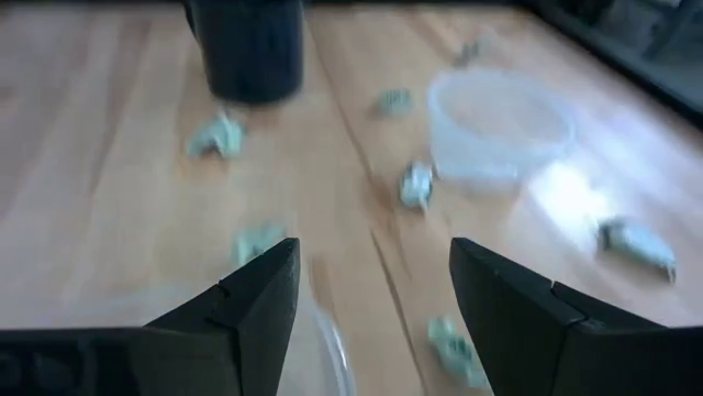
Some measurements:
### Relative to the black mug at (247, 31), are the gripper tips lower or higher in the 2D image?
lower

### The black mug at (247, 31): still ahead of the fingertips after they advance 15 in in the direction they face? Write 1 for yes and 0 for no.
0

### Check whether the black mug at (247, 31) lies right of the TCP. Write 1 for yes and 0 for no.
0

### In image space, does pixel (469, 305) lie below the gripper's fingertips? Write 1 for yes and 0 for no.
1

